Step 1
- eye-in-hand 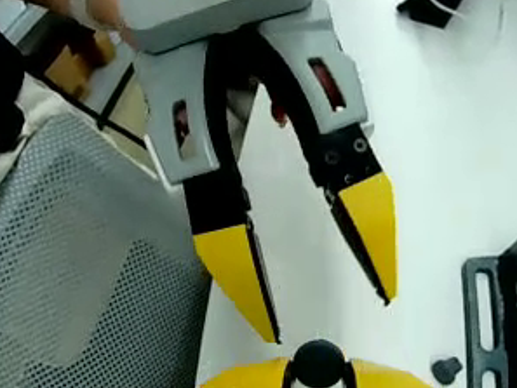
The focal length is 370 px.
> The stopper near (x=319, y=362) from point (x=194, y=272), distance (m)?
0.195 metres
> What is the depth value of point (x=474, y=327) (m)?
0.201 metres
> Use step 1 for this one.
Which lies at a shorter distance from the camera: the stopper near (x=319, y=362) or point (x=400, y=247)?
the stopper near (x=319, y=362)
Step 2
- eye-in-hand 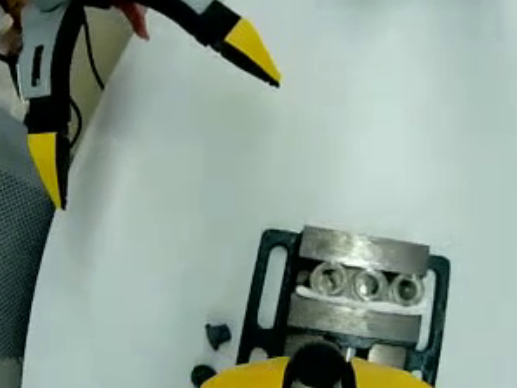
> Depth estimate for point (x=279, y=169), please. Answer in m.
0.278 metres
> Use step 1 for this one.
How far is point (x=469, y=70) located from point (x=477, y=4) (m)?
0.177 metres
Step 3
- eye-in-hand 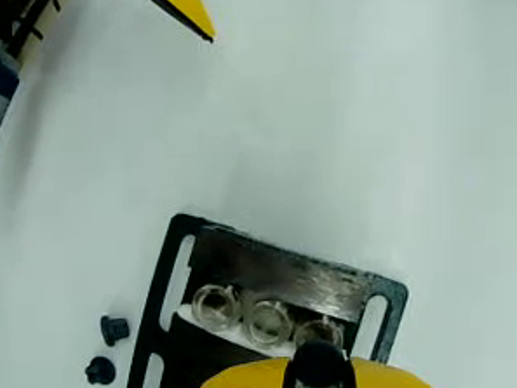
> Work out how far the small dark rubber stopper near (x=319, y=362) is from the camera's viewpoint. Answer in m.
0.114 metres
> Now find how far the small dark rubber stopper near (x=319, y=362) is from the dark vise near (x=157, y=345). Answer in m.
0.116 metres
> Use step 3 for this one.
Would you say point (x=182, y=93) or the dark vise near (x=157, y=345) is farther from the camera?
point (x=182, y=93)
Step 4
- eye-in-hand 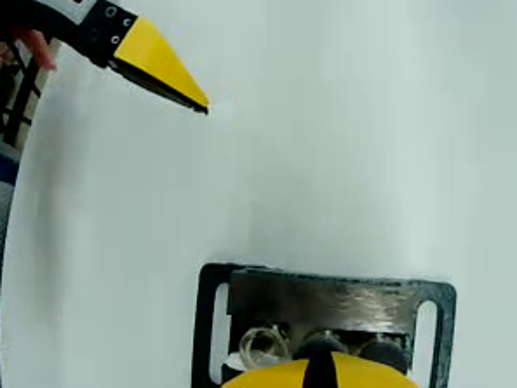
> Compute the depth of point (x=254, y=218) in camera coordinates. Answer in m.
0.204 metres
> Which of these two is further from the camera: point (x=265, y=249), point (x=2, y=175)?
point (x=2, y=175)
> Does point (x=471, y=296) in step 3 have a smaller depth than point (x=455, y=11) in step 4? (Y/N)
Y
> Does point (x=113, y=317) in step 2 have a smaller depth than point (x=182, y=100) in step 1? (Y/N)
N
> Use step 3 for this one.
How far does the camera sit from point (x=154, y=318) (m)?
0.197 metres
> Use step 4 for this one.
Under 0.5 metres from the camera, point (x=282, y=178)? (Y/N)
Y
